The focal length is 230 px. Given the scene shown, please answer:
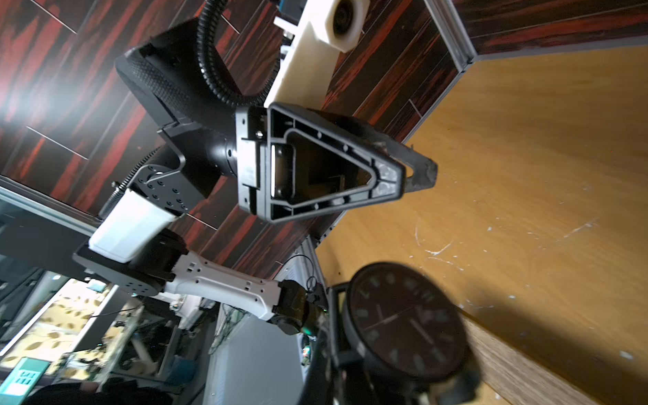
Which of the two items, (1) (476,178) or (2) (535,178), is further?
(1) (476,178)

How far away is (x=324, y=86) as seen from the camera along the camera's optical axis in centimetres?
16.1

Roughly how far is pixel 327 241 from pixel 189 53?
0.611 metres

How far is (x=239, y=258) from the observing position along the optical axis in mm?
807

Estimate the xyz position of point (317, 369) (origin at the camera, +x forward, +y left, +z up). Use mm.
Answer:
(69, 2, -46)

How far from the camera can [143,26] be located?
50.3cm

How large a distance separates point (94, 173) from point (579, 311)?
0.962 meters

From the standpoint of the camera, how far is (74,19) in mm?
473

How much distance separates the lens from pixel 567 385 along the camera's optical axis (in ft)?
0.621

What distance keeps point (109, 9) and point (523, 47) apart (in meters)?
0.920

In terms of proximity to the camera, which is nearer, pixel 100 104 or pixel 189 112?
pixel 189 112

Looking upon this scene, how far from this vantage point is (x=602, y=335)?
0.242 metres

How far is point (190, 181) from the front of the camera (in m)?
0.222

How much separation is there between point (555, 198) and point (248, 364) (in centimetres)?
80.7

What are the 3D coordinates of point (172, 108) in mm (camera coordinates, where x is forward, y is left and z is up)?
(188, 123, 71)

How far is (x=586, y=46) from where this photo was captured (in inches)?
16.61

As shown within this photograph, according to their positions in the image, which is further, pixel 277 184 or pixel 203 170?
pixel 203 170

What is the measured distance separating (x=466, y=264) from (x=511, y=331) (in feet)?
0.344

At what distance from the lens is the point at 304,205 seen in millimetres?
130

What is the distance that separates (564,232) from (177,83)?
18.71 inches

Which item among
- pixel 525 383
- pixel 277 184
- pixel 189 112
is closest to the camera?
pixel 277 184

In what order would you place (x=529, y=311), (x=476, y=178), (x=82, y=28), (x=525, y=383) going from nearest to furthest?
(x=525, y=383) < (x=529, y=311) < (x=476, y=178) < (x=82, y=28)

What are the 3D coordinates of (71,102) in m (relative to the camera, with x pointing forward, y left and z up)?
(0.528, 0.566, 0.210)
